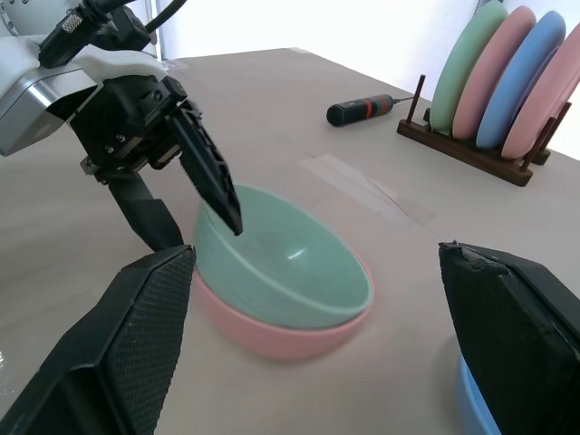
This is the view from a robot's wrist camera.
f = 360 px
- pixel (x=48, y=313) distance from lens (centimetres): 26.6
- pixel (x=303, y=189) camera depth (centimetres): 43.6
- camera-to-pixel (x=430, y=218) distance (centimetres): 42.0
